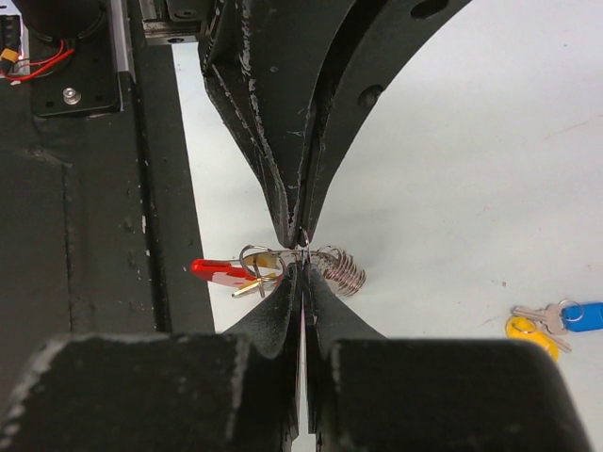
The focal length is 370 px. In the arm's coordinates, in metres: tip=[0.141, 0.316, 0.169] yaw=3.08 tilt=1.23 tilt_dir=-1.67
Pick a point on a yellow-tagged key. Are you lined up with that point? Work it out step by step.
Yellow-tagged key: pixel (520, 329)
Going straight down, the gripper lands at: (285, 313)
Offset right in the image ≈ 0.192 m
Offset up in the image ≈ -0.012 m
Image right, in the arm's axes = (cos(yaw), sin(yaw)) = (cos(3.08), sin(3.08)) = (-0.998, 0.062)
Image up, in the arm's axes = (-sin(yaw), cos(yaw)) = (-0.062, -0.998)
Move = offset right × image right + offset up × image up = 0.192 × (-0.998, 0.062) + (-0.012) × (-0.062, -0.998) = (-0.191, 0.024) m
Goal = tip + move = (0.141, 0.316) + (-0.191, 0.024) = (-0.050, 0.340) m
Length of the move = √((-0.191)² + 0.024²) = 0.193 m
Lined up (within 0.02 m)? 0.193 ≥ 0.02, so no
